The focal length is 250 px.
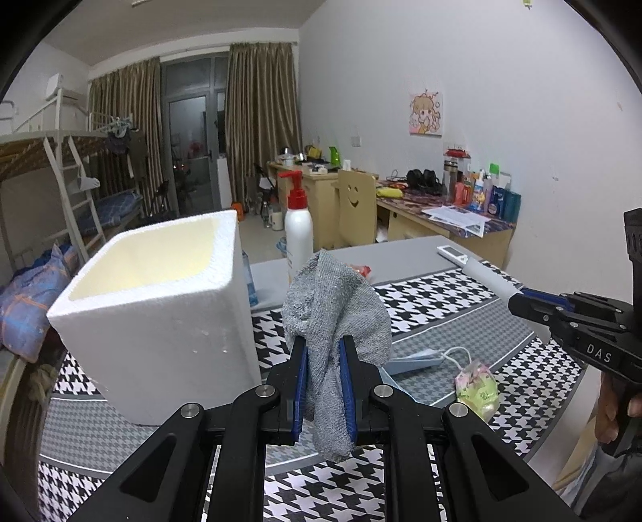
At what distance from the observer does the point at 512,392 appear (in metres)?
0.218

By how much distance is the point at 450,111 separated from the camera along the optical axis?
3.417 feet

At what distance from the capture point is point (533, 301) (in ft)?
0.458

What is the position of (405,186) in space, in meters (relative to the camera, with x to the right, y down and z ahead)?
(0.468, -0.529, 1.288)

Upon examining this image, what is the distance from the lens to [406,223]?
939 mm

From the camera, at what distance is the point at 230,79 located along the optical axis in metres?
2.465

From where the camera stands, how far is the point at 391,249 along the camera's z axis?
0.563m

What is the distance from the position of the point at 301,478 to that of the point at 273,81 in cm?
404.6

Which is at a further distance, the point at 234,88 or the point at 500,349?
the point at 234,88

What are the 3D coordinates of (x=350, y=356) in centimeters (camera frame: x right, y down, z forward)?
(1.2, 3.2, 9.9)

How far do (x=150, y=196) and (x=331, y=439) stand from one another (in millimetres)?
3853

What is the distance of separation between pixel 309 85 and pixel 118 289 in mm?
3545

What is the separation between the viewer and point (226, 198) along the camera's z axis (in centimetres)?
337.8

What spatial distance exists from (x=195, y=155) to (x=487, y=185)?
3647 millimetres

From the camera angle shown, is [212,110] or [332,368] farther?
[212,110]

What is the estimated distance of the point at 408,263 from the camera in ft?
1.662

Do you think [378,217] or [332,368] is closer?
[332,368]

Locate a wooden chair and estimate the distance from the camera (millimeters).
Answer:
(355, 205), 1200 millimeters
